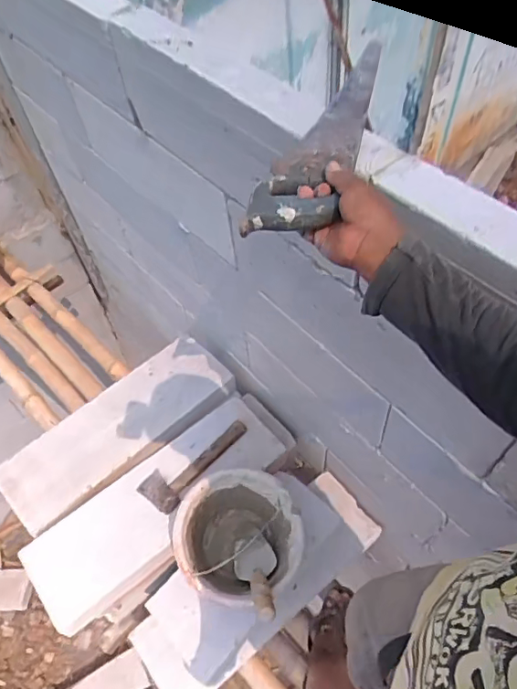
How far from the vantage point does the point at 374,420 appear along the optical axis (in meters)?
1.03

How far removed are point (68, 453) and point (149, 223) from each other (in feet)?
2.12

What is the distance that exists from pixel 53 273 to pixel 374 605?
1809mm

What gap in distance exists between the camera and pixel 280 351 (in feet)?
4.00

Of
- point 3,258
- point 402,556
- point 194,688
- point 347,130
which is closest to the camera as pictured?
point 347,130

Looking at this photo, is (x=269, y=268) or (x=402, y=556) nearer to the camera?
(x=269, y=268)

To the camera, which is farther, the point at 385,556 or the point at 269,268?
the point at 385,556

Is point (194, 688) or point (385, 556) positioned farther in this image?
point (385, 556)

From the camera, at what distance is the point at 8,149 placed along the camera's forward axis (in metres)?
2.19

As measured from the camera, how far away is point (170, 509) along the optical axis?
3.917 feet

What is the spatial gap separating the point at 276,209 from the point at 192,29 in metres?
0.51

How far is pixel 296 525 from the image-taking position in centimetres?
109.0

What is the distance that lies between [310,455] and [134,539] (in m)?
0.53

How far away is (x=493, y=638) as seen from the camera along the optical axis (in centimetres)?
28.1

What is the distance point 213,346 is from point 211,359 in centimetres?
8.1

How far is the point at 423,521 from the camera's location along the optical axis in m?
1.12

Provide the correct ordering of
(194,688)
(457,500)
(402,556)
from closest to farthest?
1. (457,500)
2. (194,688)
3. (402,556)

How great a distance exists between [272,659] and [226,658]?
164mm

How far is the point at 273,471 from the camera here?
1.28 metres

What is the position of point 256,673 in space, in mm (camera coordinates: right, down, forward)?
(-5, 765, 1222)

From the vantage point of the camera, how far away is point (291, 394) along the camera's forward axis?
132.4 cm

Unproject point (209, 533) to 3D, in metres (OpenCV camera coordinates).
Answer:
(-0.116, 0.449, 1.250)

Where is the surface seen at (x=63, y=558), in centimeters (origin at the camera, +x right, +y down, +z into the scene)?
(-42.6, 46.8, 114.7)
